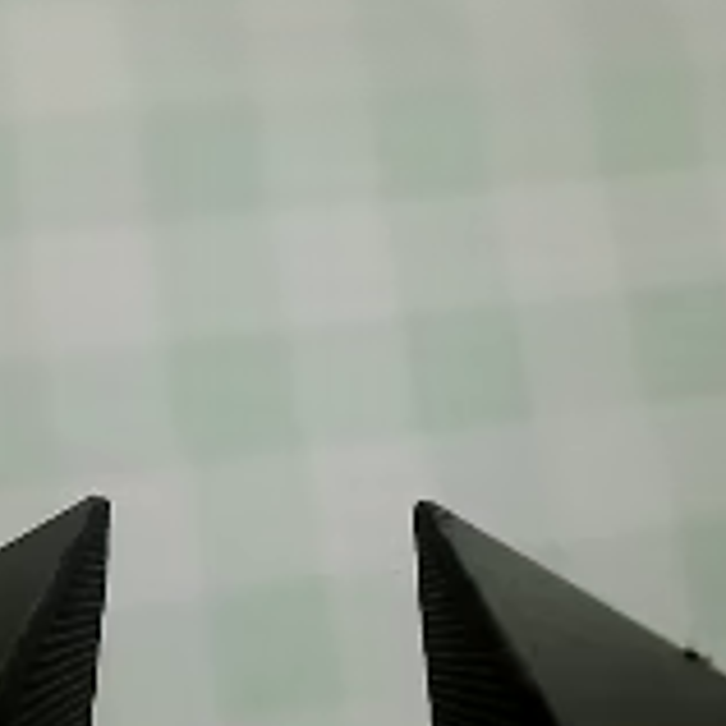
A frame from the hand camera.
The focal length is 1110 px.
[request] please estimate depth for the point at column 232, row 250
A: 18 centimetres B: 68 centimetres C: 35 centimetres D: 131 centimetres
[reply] C
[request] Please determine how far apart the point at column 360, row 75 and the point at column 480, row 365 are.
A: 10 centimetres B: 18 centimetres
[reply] A
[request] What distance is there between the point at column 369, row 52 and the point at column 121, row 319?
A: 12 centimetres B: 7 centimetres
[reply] A
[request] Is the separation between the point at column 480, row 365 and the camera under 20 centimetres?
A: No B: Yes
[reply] A
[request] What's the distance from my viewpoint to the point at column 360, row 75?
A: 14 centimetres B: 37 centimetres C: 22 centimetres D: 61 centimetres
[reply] B
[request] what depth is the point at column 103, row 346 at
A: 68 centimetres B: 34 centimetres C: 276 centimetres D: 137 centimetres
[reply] B
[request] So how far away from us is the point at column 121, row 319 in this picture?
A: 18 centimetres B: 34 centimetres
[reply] B
